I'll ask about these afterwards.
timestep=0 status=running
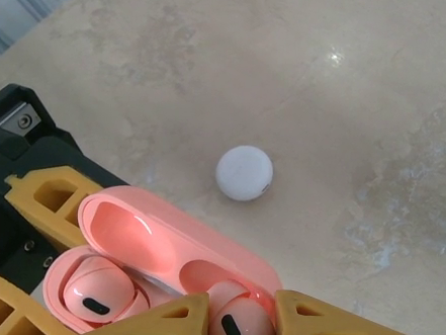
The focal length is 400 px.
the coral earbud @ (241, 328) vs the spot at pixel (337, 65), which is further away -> The spot at pixel (337, 65).
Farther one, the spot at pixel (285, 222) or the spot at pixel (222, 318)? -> The spot at pixel (285, 222).
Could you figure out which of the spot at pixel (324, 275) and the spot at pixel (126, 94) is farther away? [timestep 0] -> The spot at pixel (126, 94).
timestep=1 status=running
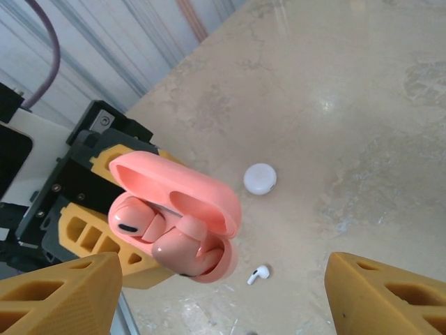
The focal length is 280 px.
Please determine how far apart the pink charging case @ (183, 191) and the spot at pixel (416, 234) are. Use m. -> ~0.324 meters.
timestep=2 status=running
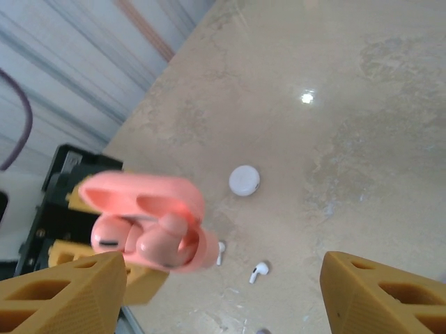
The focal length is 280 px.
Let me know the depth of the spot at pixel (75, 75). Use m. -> ~0.642 meters.
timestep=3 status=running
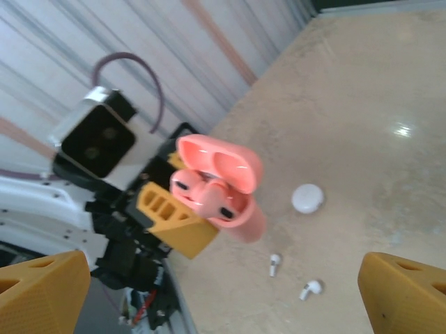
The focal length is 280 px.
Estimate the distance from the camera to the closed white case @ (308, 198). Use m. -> ~0.425 meters.
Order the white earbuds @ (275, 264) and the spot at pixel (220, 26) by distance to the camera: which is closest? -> The white earbuds @ (275, 264).
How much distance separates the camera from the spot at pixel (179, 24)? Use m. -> ~0.700 meters.
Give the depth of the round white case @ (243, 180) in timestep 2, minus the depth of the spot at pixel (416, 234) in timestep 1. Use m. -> 0.111 meters.
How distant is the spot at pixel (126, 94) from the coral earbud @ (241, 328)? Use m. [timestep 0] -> ~0.401 meters.
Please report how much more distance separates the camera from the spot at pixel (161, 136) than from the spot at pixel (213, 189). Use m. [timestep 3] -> ~0.663 meters.
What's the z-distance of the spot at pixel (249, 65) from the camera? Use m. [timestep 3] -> ~0.822 meters.
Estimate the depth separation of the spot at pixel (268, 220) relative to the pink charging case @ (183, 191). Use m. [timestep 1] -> ~0.293 meters.
